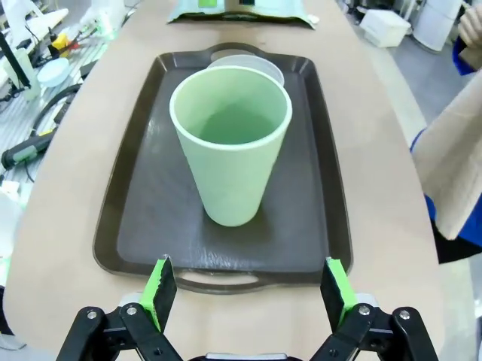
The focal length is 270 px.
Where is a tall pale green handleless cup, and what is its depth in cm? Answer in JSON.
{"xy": [231, 112], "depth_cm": 24.5}
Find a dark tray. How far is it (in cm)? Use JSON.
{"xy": [154, 217], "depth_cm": 31.5}
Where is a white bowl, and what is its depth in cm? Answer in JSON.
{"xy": [242, 59], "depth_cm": 39.3}
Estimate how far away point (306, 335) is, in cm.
25.7
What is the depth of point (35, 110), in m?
0.617
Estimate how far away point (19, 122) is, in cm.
59.6
